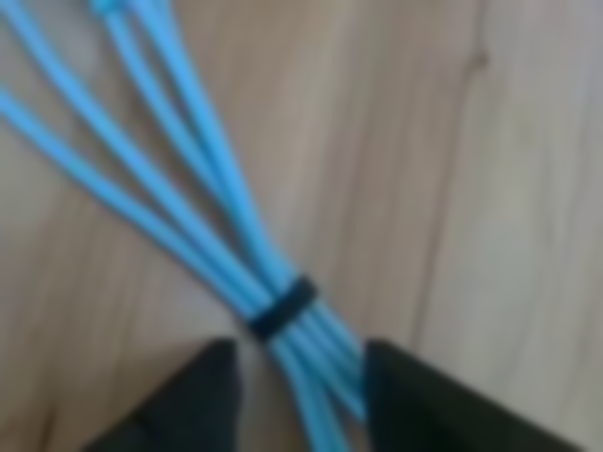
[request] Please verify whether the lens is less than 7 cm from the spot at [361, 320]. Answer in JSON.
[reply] {"result": false}
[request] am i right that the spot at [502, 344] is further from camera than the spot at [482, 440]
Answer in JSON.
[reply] {"result": true}
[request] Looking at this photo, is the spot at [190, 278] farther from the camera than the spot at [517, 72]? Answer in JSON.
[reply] {"result": false}
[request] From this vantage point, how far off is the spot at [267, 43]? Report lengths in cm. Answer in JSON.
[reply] {"result_cm": 11.3}
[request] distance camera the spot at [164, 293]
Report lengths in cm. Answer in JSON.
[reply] {"result_cm": 10.0}
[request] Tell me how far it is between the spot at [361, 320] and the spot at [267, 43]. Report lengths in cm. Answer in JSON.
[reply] {"result_cm": 5.4}
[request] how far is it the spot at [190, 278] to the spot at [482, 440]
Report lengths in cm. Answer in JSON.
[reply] {"result_cm": 5.3}
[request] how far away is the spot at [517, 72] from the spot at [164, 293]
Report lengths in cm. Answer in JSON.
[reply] {"result_cm": 8.6}
